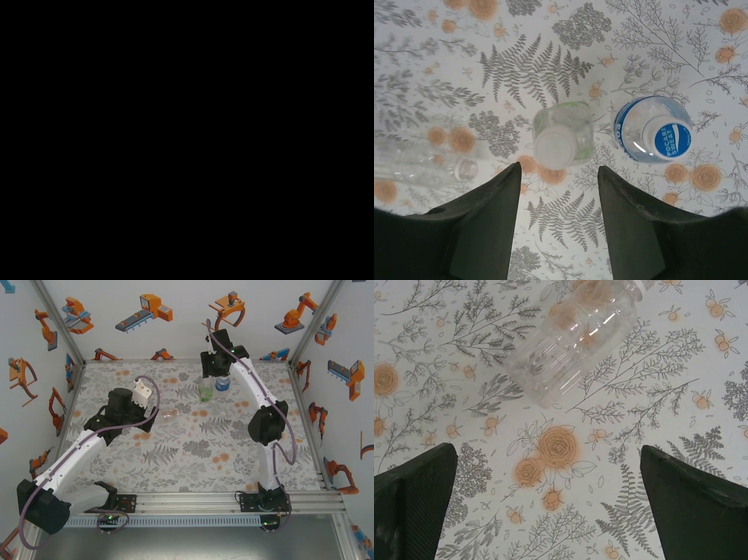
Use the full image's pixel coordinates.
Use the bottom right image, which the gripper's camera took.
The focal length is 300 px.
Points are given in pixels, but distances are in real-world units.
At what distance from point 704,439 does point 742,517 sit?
0.852 ft

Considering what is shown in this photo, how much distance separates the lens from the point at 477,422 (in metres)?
0.329

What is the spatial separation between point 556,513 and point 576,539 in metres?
0.034

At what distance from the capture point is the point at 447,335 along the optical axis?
0.332 metres

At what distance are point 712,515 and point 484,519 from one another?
28.8cm

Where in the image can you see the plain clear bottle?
(578,332)

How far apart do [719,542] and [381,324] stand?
1.285 feet

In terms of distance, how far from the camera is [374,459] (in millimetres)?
340

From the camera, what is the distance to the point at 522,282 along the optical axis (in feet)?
1.067

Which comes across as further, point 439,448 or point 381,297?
point 381,297

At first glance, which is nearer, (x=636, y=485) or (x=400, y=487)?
(x=400, y=487)

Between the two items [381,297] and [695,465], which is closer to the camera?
[695,465]

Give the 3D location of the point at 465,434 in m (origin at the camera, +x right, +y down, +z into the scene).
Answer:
(-0.107, 0.016, 0.330)

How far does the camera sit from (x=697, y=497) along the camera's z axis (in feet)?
0.301

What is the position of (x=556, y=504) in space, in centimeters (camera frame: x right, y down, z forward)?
(-0.5, 8.9, 32.1)

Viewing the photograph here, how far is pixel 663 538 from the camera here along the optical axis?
0.401 ft

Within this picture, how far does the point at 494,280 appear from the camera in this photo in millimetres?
328

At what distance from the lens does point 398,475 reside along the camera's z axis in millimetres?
99
